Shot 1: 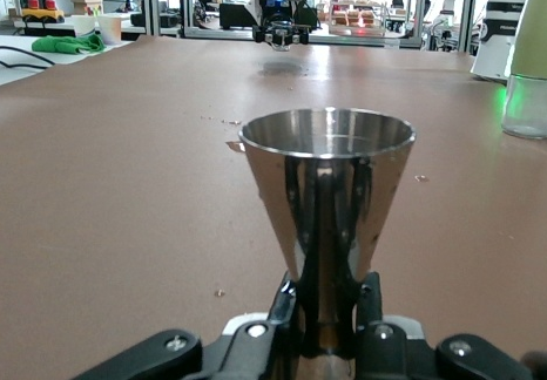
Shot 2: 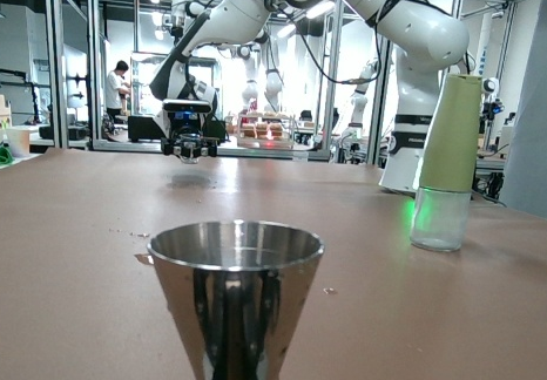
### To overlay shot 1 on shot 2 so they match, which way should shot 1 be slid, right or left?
Left.

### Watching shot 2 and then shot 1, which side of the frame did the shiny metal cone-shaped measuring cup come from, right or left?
Left.

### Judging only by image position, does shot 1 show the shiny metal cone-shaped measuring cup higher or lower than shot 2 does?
Higher.

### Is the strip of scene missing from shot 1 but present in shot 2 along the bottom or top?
Top.

